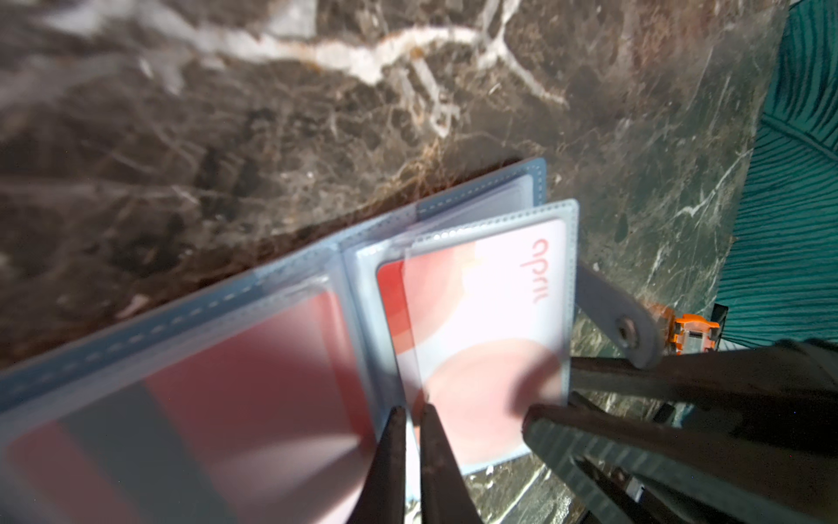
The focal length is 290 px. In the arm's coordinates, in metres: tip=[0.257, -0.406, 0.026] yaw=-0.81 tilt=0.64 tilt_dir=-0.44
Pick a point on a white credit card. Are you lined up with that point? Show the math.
White credit card: at (498, 295)
Spot straight below the gripper: (393, 405)
Error right in the image ≈ 0.023 m
Error up in the image ≈ 0.039 m
Image right, in the arm's axes = (cos(yaw), sin(yaw)) = (cos(-0.81), sin(-0.81)) = (0.689, -0.724)
Image up, in the arm's axes = (-sin(yaw), cos(yaw)) = (0.724, 0.689)
Move = error right × image right + error up × image up = 0.023 × (0.689, -0.724) + 0.039 × (0.724, 0.689) = (0.044, 0.010) m
Goal = tip + move = (0.257, -0.406) + (0.044, 0.010) = (0.301, -0.396) m
Distance to move = √(0.044² + 0.010²) = 0.045 m
Lined up (within 0.02 m)? 0.045 ≥ 0.02, so no
